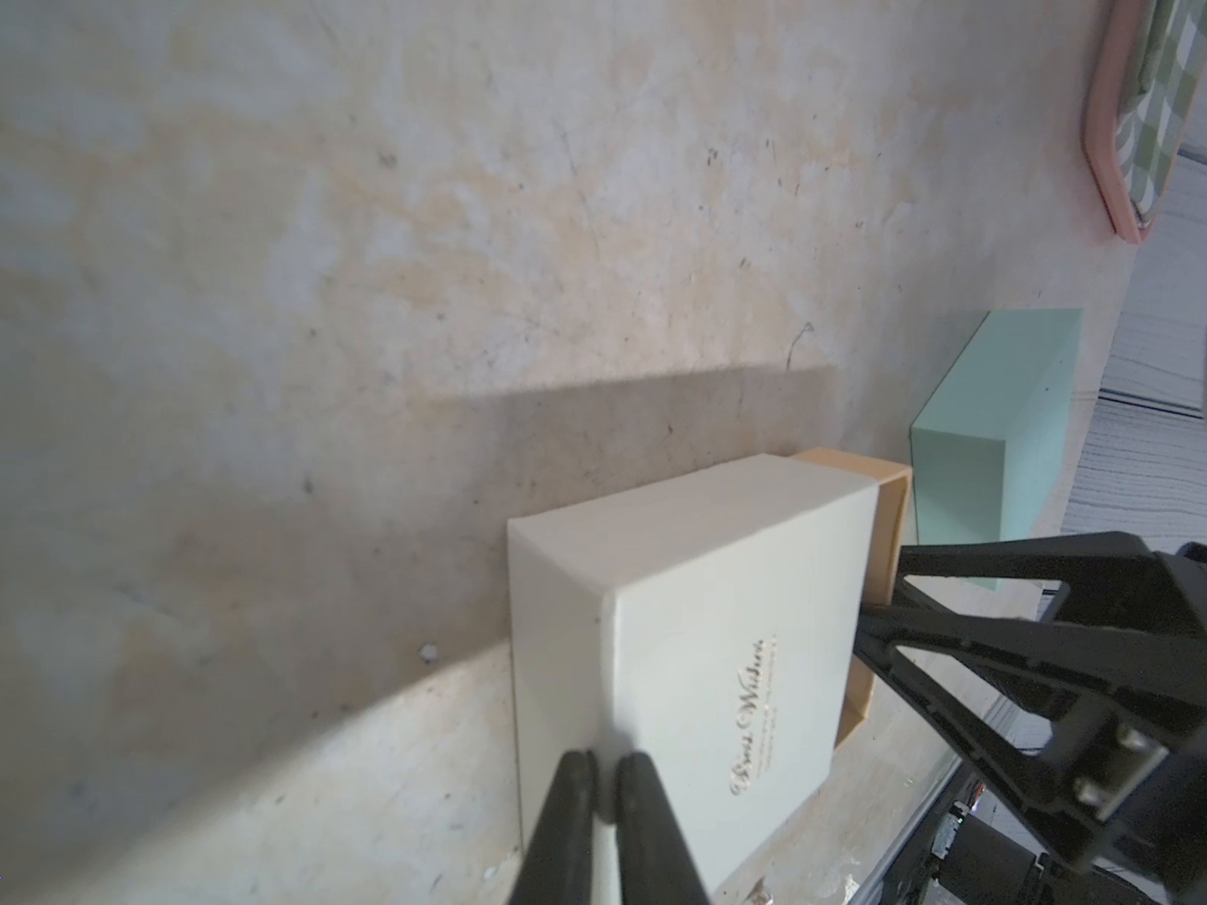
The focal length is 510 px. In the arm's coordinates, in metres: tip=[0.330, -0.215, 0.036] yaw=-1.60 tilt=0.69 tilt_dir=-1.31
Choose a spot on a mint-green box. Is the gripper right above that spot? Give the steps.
Mint-green box: pixel (990, 425)
Where the gripper would land: (544, 718)
Gap right in the image ≈ 0.201 m
Gap up in the image ≈ 0.038 m
Image right, in the arm's axes = (cos(yaw), sin(yaw)) = (cos(-1.60), sin(-1.60)) = (-0.029, -1.000)
Image up, in the arm's axes = (-sin(yaw), cos(yaw)) = (1.000, -0.029)
Move = gap right · image right + gap up · image up = 0.201 · (-0.029, -1.000) + 0.038 · (1.000, -0.029) = (0.032, -0.202) m
Target = tip + move = (0.330, -0.215) + (0.032, -0.202) = (0.362, -0.417) m
Distance to move = √(0.032² + (-0.202)²) = 0.205 m
Lined up (within 0.02 m)? 0.205 ≥ 0.02, so no
